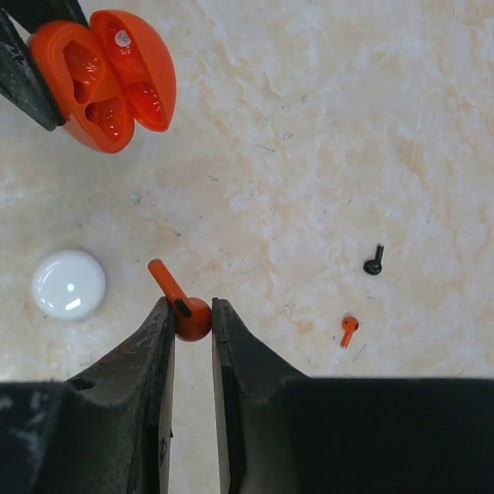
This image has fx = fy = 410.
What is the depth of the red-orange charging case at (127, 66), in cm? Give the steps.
Actual size ≈ 4.3 cm
Edge pixels: (56, 99), (167, 49)
Size in pixels = √((167 - 56)² + (99 - 49)²) = 122 px
Depth = focal length × actual size / size in pixels = 410 × 4.3 / 122 = 14.5 cm
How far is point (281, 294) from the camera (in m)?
0.364
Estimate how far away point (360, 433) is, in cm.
3.1
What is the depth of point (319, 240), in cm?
37.5
